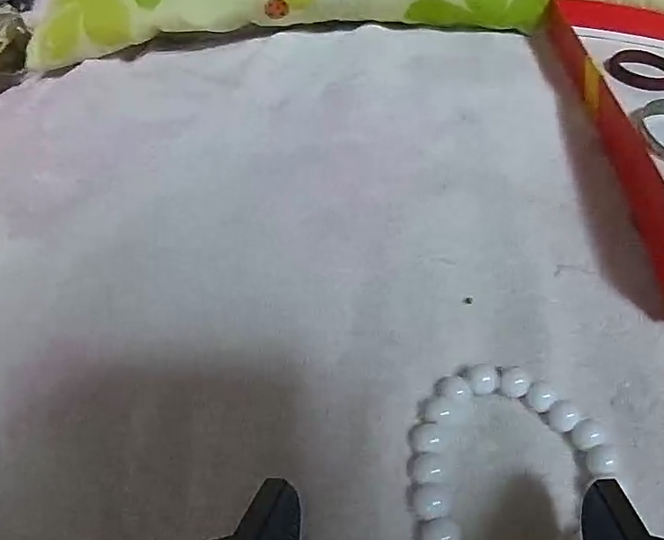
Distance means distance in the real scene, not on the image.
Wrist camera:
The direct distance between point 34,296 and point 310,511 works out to 149 mm.
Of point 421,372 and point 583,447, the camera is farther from point 421,372.
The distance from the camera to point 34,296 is 204 mm.
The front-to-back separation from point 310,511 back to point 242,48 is 218 mm.
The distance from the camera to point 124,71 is 355 mm.
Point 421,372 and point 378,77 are 197 mm apart.
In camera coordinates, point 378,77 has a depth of 298 mm.
